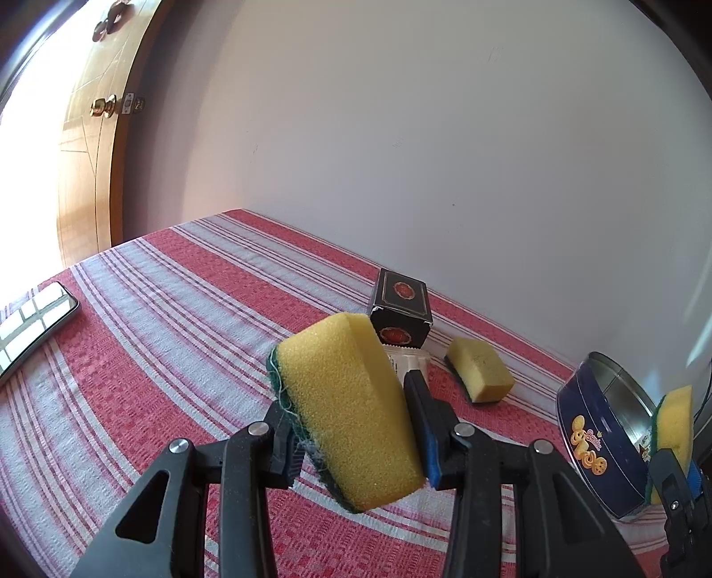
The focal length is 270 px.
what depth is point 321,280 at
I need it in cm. It's 33.4 cm away.
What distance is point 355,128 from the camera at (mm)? It's about 364 mm away.
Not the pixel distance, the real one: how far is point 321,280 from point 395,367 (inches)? roughly 6.6 in
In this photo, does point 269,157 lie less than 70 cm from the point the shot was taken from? yep
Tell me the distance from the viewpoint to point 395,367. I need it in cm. Maybe 20.7 cm.
